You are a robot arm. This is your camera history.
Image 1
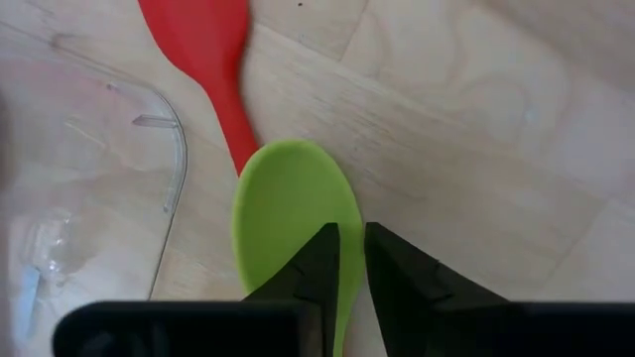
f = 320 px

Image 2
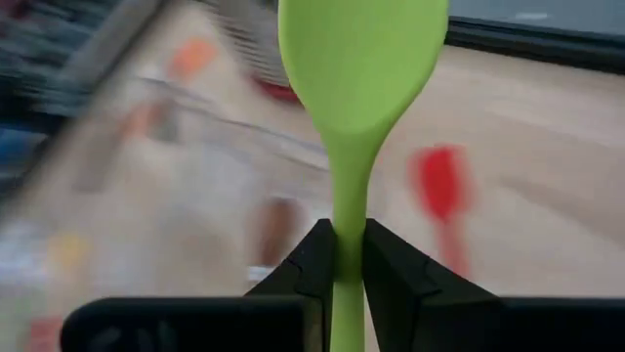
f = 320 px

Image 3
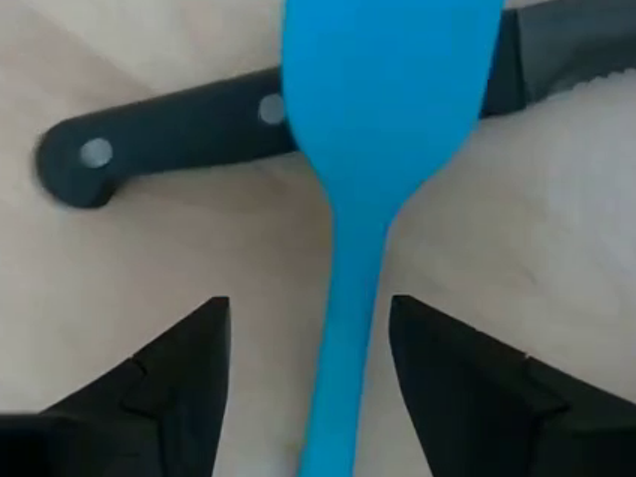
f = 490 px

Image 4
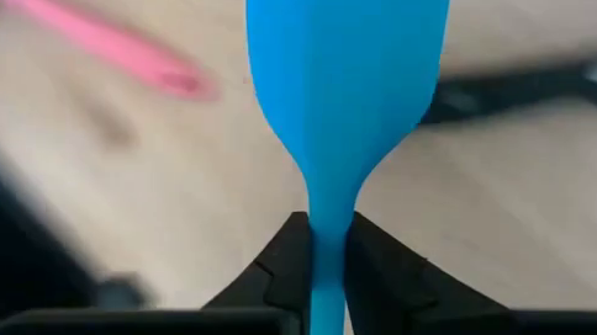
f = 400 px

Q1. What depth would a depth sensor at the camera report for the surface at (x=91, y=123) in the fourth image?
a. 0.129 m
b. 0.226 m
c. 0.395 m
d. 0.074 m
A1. b.

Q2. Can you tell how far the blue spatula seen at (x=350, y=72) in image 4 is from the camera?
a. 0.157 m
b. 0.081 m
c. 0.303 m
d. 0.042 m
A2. b.

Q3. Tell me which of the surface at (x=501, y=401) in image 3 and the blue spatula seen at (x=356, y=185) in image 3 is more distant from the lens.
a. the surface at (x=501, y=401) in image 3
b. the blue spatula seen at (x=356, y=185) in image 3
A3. b.

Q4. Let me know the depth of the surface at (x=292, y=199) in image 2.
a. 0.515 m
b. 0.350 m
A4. b.

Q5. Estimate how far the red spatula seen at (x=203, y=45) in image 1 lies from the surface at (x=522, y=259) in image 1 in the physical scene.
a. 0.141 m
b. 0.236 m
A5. a.

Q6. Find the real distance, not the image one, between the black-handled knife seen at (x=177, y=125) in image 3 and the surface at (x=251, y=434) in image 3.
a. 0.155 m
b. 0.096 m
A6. b.

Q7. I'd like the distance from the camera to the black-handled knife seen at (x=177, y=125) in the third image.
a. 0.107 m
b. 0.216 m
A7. a.

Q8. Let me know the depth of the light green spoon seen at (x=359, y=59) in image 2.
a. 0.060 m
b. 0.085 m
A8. b.

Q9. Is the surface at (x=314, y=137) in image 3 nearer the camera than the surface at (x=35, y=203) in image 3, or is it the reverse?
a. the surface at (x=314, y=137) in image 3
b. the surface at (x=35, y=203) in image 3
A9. a.

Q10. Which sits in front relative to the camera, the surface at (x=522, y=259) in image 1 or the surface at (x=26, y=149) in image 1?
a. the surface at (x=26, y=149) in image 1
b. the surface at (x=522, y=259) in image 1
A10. b.

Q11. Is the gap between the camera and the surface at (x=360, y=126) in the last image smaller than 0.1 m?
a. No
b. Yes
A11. b.

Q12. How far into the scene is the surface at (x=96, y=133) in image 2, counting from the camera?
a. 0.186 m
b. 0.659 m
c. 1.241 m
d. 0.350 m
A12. b.

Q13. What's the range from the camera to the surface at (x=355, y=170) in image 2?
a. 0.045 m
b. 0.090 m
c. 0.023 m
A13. b.

